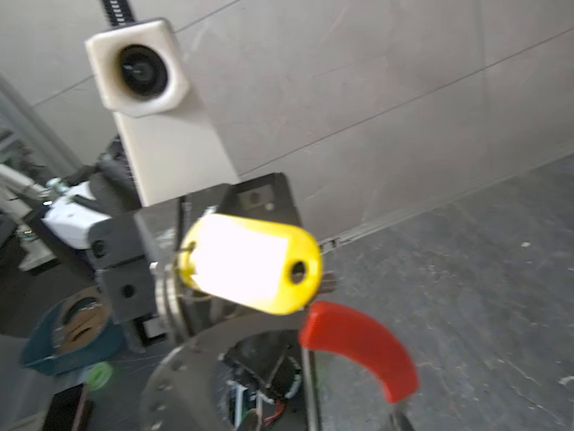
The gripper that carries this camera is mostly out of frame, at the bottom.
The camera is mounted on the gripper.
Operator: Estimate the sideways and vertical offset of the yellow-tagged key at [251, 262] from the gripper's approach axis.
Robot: left: 1.8 centimetres, up: 3.4 centimetres
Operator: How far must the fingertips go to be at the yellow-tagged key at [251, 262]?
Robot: approx. 4.4 centimetres
